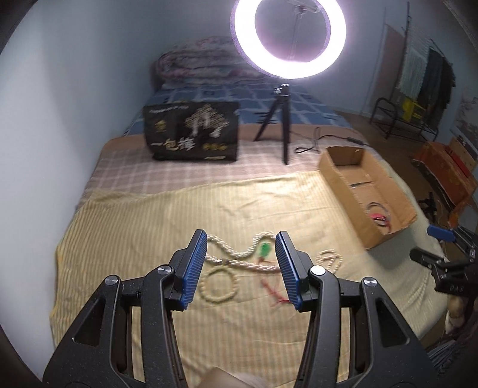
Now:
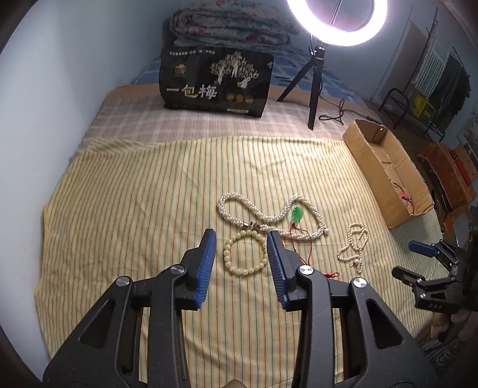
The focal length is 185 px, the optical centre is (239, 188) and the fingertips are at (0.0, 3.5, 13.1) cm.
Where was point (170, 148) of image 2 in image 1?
[157, 198]
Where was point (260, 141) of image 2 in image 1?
[233, 185]
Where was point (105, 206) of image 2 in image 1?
[107, 248]
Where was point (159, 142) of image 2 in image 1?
[148, 193]
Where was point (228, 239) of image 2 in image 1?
[204, 273]
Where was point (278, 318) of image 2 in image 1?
[249, 337]
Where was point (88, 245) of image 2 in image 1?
[96, 279]
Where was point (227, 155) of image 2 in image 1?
[204, 202]
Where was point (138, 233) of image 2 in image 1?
[134, 270]
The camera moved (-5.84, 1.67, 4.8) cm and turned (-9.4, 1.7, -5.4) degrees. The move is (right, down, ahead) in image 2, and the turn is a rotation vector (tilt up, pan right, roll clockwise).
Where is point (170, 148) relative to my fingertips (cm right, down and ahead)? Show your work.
Same point in image 1: (157, 198)
Lens distortion: too large to triangulate
Depth ~ 29.4 cm
Right of the camera ~ -11.9 cm
Down from the camera ~ -6.8 cm
From the fingertips = (right, down, depth) - fingertips = (-11.9, -6.8, 29.4) - (0.0, 3.5, 13.1) = (-11.9, -10.3, 16.3) cm
Between the fingers? no
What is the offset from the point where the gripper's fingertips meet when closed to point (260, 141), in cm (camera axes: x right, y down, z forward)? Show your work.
Same point in image 1: (233, 185)
Lens distortion: small
With the camera's turn undone = (233, 185) rotated by (9.4, -1.7, 5.4) degrees = (229, 153)
Disparity in x = 229 - 260 = -31 px
Pixels from centre = 229 - 239 = -10 px
Depth = (focal length * move right - pixels from centre * move ahead) / disparity = (185 * (-5.84) - (-10) * 4.8) / (-31) = (-1080.4 - (-48)) / (-31) = -1032.4 / (-31) = 33.3 cm
Right of the camera ~ 3.8 cm
Down from the camera ~ -8.7 cm
From the fingertips = (right, down, depth) - fingertips = (3.8, -8.7, 33.3) - (0.0, 3.5, 13.1) = (3.8, -12.2, 20.2) cm
Between the fingers? no
